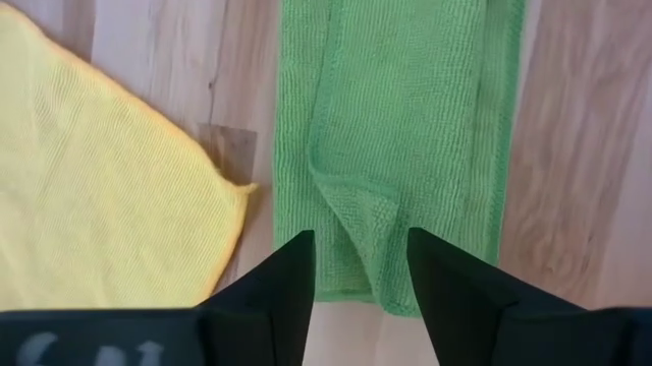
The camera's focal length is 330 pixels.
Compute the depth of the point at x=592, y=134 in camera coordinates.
0.145 m or so.
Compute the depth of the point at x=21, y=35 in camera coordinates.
0.233 m or so.
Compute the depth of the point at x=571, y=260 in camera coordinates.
0.149 m or so.
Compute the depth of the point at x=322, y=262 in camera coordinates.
0.170 m or so.
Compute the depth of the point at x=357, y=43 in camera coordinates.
0.168 m or so.
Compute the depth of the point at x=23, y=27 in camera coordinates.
0.231 m or so.
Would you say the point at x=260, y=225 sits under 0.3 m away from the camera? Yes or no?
yes
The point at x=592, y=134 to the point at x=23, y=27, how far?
0.354 m or so.
